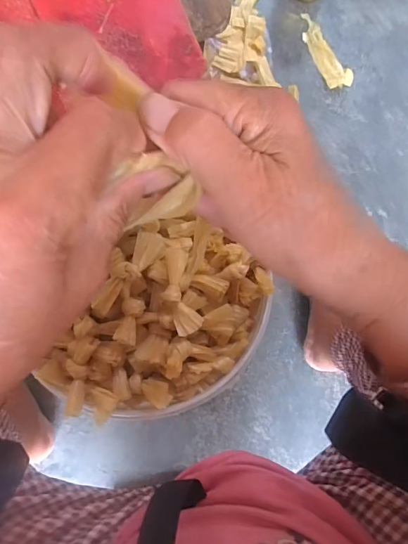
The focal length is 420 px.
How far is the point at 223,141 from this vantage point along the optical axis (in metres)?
0.15

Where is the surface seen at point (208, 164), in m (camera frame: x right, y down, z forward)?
(0.002, -0.039, 0.151)

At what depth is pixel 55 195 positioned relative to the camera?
0.12 meters

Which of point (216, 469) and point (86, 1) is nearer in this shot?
point (86, 1)

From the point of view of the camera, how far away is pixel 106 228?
0.526 feet

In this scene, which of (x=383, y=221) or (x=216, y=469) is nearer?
(x=216, y=469)

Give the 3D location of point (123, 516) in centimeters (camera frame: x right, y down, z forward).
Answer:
(-6.2, 18.8, 31.9)

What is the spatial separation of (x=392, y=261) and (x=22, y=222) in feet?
0.44

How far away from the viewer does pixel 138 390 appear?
1.265 ft

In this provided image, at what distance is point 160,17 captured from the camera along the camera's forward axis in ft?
0.79

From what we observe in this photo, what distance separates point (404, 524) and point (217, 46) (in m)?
0.63

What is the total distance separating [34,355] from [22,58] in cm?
10.0

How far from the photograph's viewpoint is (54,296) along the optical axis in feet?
0.46

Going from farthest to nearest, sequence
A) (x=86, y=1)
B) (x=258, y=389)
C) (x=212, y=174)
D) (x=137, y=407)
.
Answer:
1. (x=258, y=389)
2. (x=137, y=407)
3. (x=86, y=1)
4. (x=212, y=174)

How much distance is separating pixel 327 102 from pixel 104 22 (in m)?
0.60

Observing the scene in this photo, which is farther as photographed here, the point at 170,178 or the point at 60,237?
the point at 170,178

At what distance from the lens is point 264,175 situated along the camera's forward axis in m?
0.15

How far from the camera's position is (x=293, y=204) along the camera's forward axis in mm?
151

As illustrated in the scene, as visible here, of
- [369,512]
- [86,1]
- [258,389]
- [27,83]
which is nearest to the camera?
[27,83]

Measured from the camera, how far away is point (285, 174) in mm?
151

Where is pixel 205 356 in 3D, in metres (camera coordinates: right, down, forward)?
(0.002, 0.079, 0.387)

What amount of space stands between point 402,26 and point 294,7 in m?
0.21

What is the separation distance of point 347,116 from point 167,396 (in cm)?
61.3
